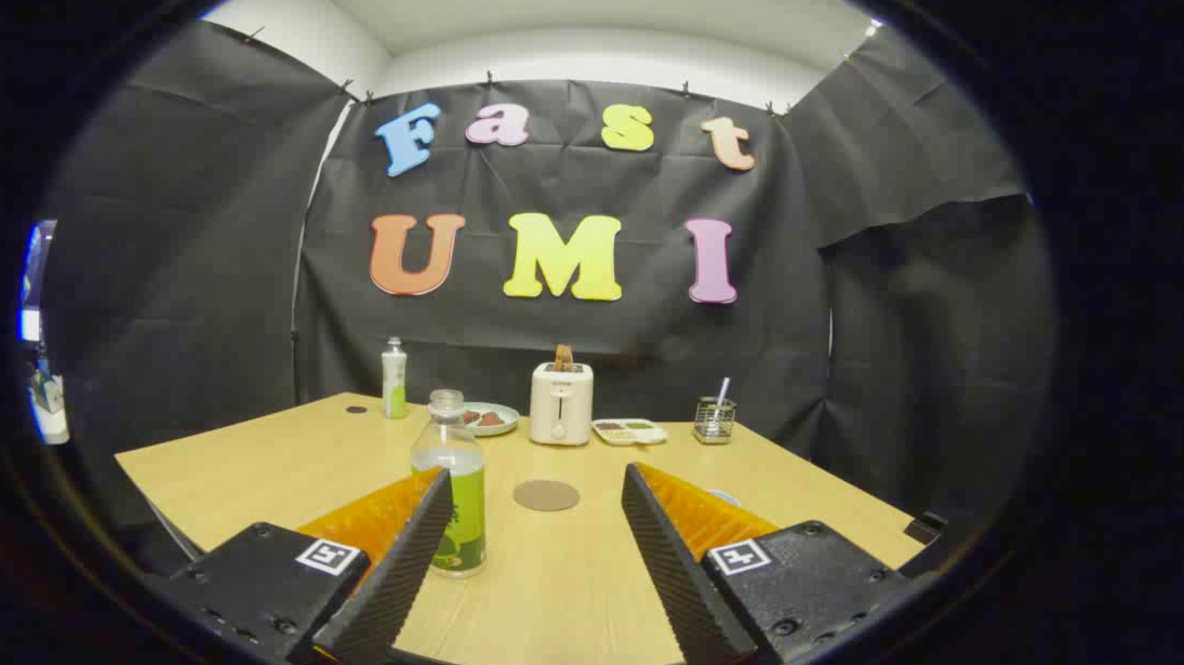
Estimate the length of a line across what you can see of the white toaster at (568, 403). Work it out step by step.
True size: about 12.1 cm
Edges: (530, 402), (592, 405)
Size in pixels = sqrt((592 - 530)^2 + (405 - 402)^2) = 62 px
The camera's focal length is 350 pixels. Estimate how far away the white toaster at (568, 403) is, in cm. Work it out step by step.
Distance = focal length * true size / size in pixels = 350 * 12.1 / 62 = 68.3 cm
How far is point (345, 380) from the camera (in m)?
0.983
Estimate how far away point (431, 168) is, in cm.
101.3
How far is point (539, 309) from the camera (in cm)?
98.1
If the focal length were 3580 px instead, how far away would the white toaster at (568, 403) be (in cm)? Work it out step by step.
Distance = focal length * true size / size in pixels = 3580 * 12.1 / 62 = 698.7 cm
